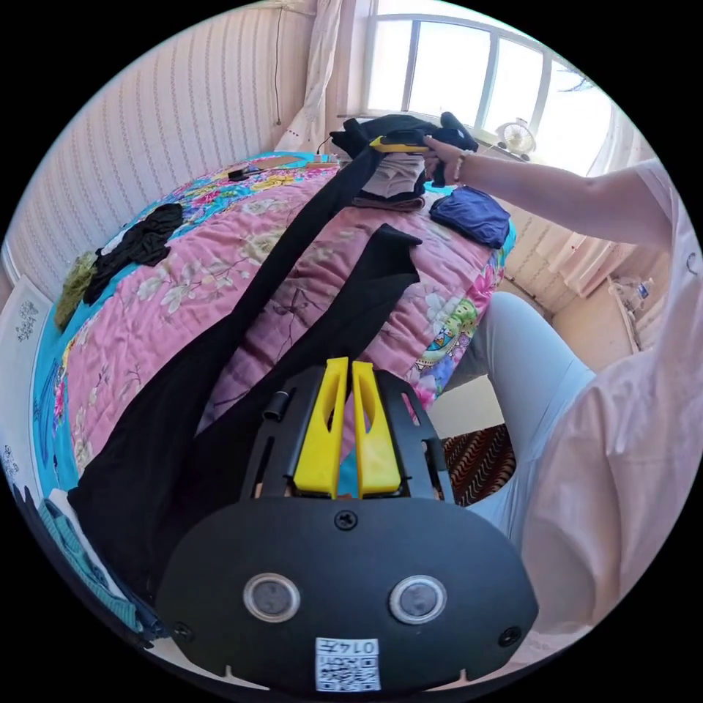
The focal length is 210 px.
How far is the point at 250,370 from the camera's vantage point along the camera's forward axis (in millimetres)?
312

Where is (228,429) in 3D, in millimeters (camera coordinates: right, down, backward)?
(-184, 103, -257)

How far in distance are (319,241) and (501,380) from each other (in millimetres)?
542

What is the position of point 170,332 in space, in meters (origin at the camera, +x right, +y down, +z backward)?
(-0.389, -0.055, -0.329)

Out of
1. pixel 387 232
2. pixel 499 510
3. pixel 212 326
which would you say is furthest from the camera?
pixel 387 232

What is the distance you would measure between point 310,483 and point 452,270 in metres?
0.533

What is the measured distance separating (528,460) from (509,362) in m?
0.209

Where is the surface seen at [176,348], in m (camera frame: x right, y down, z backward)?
(-0.351, -0.019, -0.313)

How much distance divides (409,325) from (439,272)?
187 millimetres

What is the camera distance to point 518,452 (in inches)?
11.40

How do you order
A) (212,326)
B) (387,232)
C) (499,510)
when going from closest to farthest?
(499,510), (212,326), (387,232)

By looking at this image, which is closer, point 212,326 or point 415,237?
point 212,326

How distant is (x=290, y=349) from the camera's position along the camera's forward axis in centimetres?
32.5

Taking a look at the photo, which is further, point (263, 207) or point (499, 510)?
point (263, 207)

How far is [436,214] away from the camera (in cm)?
55.9

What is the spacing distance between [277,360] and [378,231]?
16.63 inches

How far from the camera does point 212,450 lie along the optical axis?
9.35 inches

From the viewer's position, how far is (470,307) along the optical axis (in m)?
0.433

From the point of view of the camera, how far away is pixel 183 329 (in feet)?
1.097

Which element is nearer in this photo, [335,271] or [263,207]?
[335,271]

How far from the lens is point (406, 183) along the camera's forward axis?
48.0 centimetres

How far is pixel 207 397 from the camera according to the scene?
27.7 centimetres

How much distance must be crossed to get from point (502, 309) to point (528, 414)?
0.875 feet
